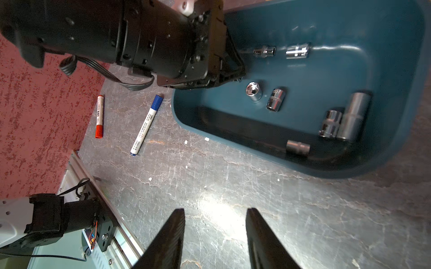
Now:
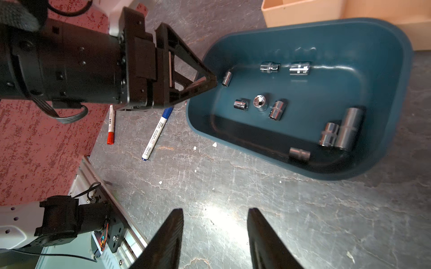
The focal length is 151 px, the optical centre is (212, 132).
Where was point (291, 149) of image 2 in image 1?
[288, 142]
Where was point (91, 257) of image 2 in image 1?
[81, 256]
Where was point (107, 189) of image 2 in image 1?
[96, 185]
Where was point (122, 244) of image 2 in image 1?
[112, 243]
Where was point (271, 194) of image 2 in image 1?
[267, 194]
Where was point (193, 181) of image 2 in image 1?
[184, 178]
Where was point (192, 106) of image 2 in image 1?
[178, 98]
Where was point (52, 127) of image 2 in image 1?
[35, 120]
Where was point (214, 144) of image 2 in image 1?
[206, 138]
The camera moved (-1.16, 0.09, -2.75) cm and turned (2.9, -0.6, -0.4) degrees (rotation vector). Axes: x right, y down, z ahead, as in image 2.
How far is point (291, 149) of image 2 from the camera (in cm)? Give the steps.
In image 1: (288, 142)
Lens distortion: small
With the camera's turn undone = (288, 142) rotated by (-2.9, 0.6, 0.4) degrees = (290, 150)
Parallax in x = 290 - 291 = -1 px, too small to triangulate
Depth by eye ≈ 20.8 cm
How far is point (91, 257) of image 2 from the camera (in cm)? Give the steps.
In image 1: (81, 256)
Lens distortion: small, but non-square pixels can throw off triangulation
Depth by eye ≈ 41.2 cm
